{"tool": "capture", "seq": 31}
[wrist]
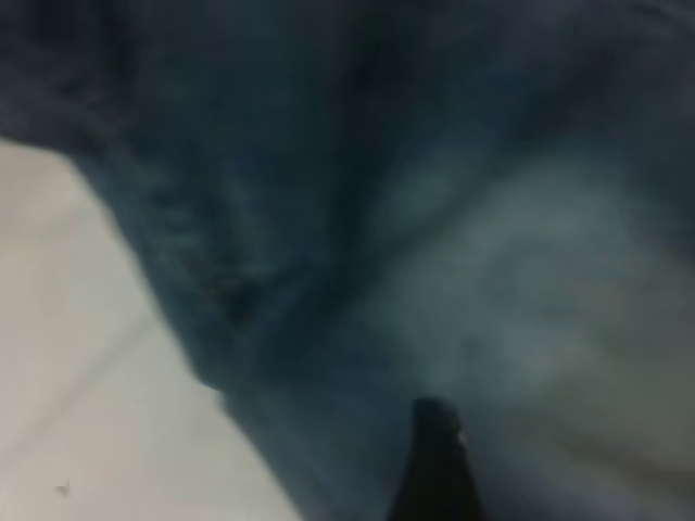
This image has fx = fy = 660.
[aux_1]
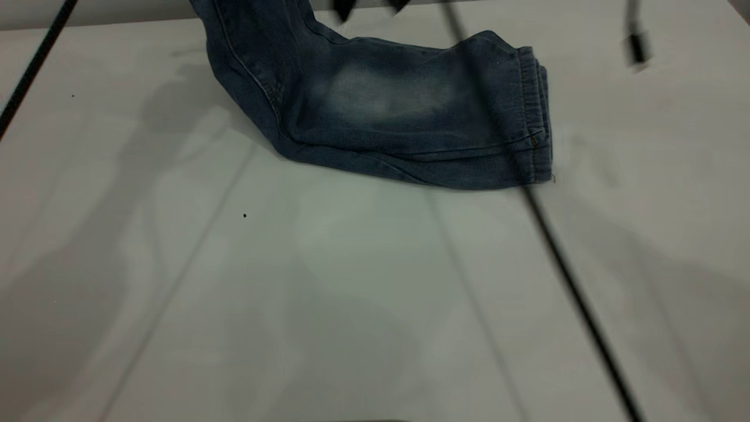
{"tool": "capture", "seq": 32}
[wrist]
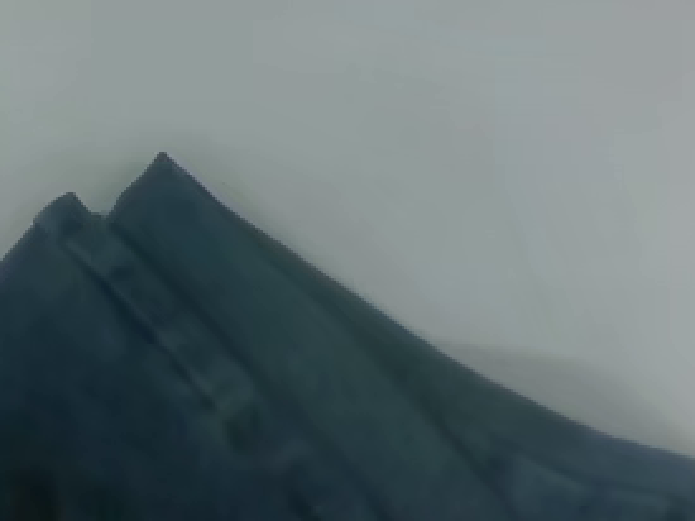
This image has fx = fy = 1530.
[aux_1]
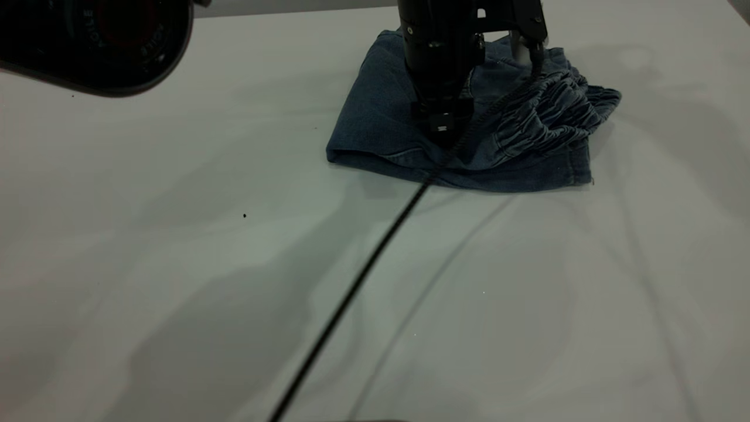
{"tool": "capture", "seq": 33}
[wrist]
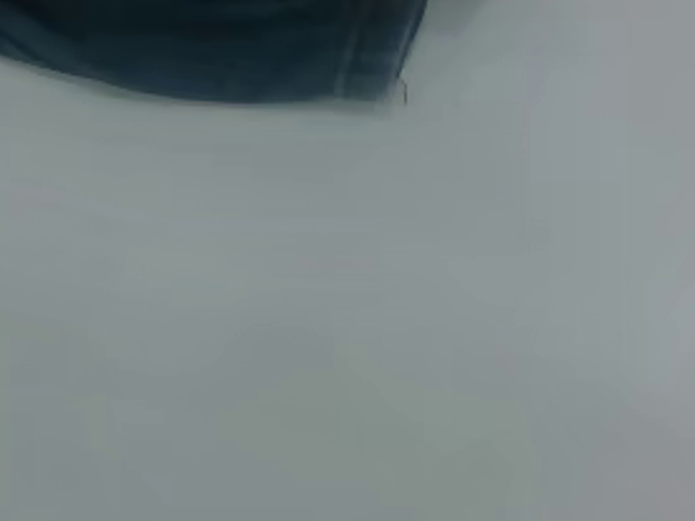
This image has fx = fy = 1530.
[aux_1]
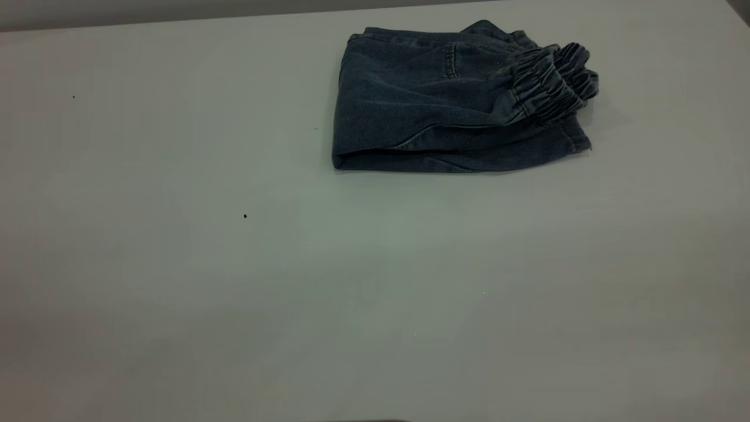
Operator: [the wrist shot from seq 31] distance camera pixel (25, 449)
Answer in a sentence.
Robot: Pixel (25, 449) lies at roughly 28.7 centimetres from the camera.
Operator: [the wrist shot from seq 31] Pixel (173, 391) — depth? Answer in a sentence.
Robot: From where the picture was taken, pixel (173, 391) is about 27.6 centimetres away.
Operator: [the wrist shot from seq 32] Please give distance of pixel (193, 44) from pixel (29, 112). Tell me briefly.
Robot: Straight-line distance, pixel (193, 44) to pixel (29, 112): 5.8 centimetres.
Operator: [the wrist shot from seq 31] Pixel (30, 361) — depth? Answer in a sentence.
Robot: Pixel (30, 361) lies at roughly 28.9 centimetres from the camera.
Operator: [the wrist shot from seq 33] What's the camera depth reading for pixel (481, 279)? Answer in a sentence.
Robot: Measured from the camera, pixel (481, 279) is 50.3 centimetres away.
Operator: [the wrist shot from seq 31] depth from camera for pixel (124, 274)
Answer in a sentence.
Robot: Pixel (124, 274) sits 28.3 centimetres from the camera.
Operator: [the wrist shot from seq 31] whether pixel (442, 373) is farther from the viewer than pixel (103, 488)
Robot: No
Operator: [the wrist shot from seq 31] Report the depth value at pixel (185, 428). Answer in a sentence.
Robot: Pixel (185, 428) appears at a camera distance of 27.4 centimetres.
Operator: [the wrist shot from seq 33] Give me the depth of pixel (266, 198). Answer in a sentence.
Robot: Seen from the camera, pixel (266, 198) lies at a depth of 51.2 centimetres.
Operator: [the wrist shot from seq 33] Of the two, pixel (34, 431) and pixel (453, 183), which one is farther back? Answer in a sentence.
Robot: Out of pixel (34, 431) and pixel (453, 183), the one further from the camera is pixel (453, 183).
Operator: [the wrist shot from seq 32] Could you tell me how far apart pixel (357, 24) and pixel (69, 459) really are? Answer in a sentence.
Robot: distance from pixel (357, 24) to pixel (69, 459) is roughly 16.4 centimetres
